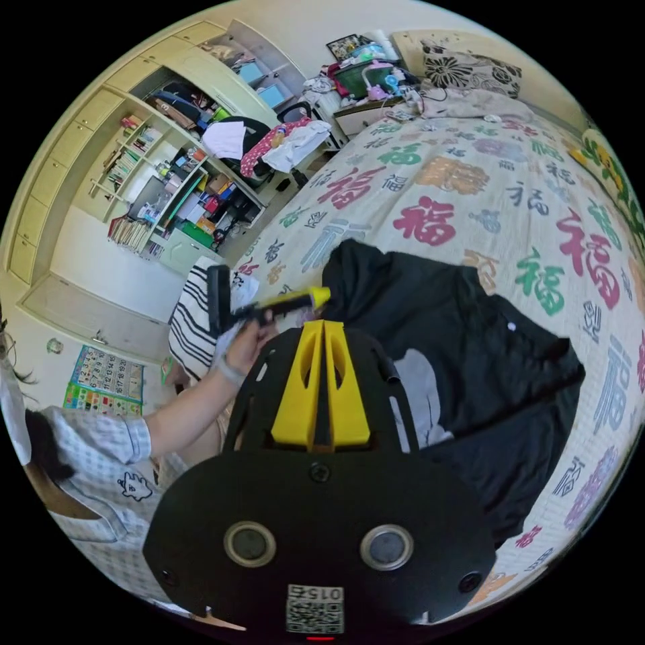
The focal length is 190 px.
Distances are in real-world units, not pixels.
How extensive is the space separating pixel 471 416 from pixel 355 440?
0.24m

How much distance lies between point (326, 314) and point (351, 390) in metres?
0.26

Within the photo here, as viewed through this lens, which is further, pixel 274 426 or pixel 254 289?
pixel 254 289

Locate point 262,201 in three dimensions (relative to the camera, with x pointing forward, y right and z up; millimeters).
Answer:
(1843, -647, 1475)

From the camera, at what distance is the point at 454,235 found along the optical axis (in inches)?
10.27

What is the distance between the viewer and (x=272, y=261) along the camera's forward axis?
53.3 cm

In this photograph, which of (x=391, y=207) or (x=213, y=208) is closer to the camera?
(x=391, y=207)

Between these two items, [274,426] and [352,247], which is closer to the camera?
[274,426]

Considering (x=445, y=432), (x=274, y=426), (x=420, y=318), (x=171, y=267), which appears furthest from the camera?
(x=171, y=267)

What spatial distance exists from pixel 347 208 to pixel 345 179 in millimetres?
192

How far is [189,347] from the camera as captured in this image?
502 millimetres

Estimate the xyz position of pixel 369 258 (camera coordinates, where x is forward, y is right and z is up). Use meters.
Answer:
(0.321, 0.094, 0.128)

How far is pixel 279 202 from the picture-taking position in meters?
1.78

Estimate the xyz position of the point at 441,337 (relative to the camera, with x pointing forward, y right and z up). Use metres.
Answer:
(0.236, 0.178, -0.013)

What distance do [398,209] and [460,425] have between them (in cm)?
42.3

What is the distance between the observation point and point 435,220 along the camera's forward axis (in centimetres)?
29.0

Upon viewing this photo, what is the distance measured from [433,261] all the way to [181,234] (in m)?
2.25

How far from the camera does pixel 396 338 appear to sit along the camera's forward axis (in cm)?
27.2

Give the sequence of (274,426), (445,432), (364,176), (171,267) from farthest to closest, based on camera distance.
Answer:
(171,267) → (364,176) → (445,432) → (274,426)

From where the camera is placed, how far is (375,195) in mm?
397

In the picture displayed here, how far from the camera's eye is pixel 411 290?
28.3 cm

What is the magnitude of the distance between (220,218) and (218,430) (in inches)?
101.19

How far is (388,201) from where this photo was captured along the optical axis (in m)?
0.37
